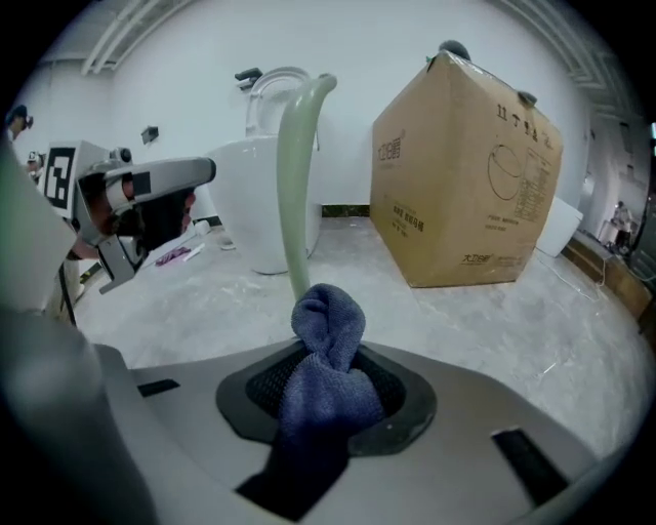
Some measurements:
How far from the camera would you say the bunched cloth seen at (328, 349) is, in centimeters?

8.9cm

How far from the camera would you say point (247, 219) is, in centimeters?

40.7cm

How far from the camera would you say point (437, 250) is, in centimeters?

37.1cm

How far from the camera would you say point (437, 160) is, in centimeters?

28.5cm

How far from the camera would you say point (203, 353) is, in centimeters?

29.5cm

How far from the camera would you say point (201, 316) is, in centimeters?

39.3cm

What is the true 3D distance from point (437, 250) to the bunched cloth seen at (328, 349), in centimeters?

41.8cm

Not the pixel distance, the real one: how far is point (333, 138) from point (247, 219), in centimeters?

84.7cm

